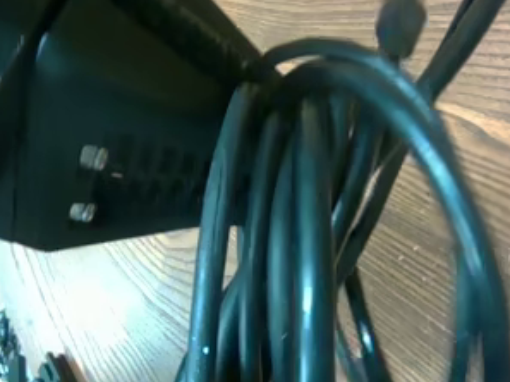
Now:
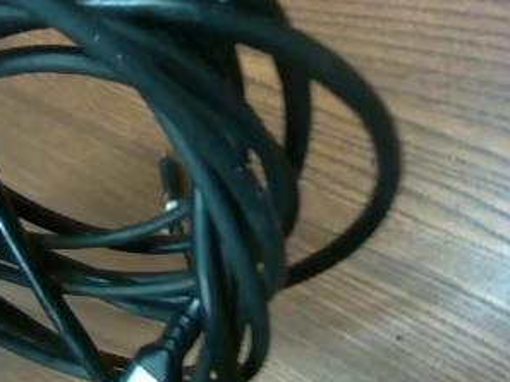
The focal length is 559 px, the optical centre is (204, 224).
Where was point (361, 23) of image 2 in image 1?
out of view
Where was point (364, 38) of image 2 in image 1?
out of view
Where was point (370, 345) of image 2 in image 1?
out of view
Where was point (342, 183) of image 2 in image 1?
out of view
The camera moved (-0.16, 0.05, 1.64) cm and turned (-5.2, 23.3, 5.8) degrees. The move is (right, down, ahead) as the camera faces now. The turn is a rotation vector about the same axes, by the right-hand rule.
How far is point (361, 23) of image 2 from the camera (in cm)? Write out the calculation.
Same point in image 1: out of view, so can't triangulate
Estimated depth ~ 29.5 cm
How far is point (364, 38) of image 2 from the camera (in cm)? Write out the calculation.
Same point in image 1: out of view, so can't triangulate
Estimated depth ~ 29.3 cm
